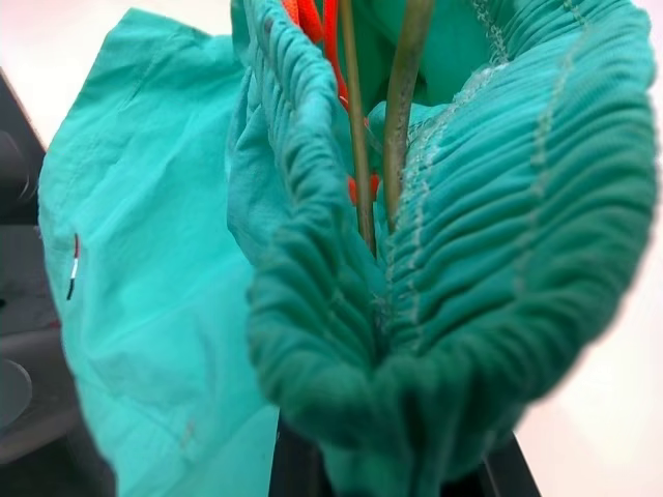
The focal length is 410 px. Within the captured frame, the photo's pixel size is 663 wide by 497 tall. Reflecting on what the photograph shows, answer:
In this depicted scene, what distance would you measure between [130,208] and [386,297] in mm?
167

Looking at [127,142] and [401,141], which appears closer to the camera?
[401,141]

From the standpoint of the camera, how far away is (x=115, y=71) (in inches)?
8.70

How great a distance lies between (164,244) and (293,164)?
0.481 ft

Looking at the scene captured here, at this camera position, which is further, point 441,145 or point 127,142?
point 127,142

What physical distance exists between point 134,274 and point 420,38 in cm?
16.0

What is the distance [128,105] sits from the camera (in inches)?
8.74

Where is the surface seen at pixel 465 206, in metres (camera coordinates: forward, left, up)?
(0.068, -0.023, 0.007)

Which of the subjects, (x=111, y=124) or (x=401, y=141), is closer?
(x=401, y=141)

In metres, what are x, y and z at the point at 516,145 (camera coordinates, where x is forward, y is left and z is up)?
(0.068, -0.031, 0.017)

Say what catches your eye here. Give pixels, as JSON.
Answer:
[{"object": "hanger wires", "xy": [356, 156]}]

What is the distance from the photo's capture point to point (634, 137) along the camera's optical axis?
6.3cm

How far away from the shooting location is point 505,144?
69 mm

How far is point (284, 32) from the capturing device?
84 mm

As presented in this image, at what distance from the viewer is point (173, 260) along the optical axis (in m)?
0.192

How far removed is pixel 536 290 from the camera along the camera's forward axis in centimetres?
6.2

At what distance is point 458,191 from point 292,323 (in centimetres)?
3.6

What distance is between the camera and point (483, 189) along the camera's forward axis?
0.068 m
